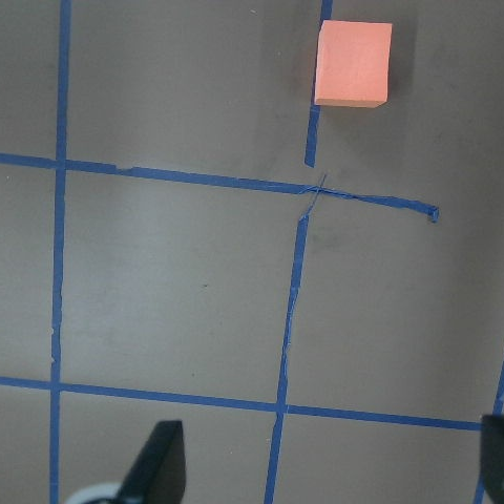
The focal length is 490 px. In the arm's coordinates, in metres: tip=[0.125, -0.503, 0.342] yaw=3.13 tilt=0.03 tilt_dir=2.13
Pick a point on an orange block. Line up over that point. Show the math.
Orange block: pixel (352, 57)
Going straight down, the gripper lands at: (302, 266)
Gap right in the picture ≈ 0.045 m
Gap up in the picture ≈ 0.190 m
Picture right, in the arm's axes = (cos(yaw), sin(yaw)) = (cos(3.13), sin(3.13)) = (-1.000, 0.012)
Picture up, in the arm's axes = (-sin(yaw), cos(yaw)) = (-0.012, -1.000)
Move = gap right × picture right + gap up × picture up = 0.045 × (-1.000, 0.012) + 0.190 × (-0.012, -1.000) = (-0.047, -0.189) m
Goal = tip + move = (0.125, -0.503) + (-0.047, -0.189) = (0.078, -0.692) m
Distance to move = √((-0.047)² + (-0.189)²) = 0.195 m
Lined up before moving (within 0.02 m)? 0.195 ≥ 0.02, so no
